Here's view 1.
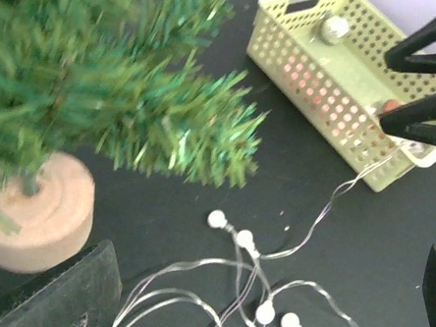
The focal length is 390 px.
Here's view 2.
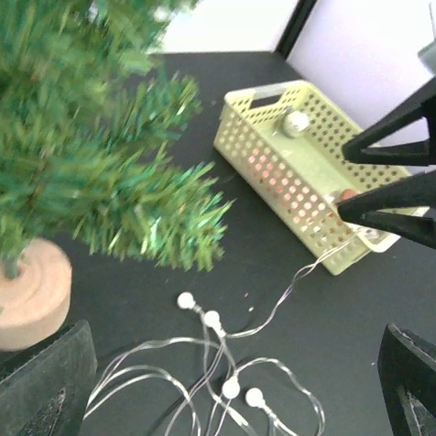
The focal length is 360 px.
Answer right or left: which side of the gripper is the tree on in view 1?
left

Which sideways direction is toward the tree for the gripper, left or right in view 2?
left

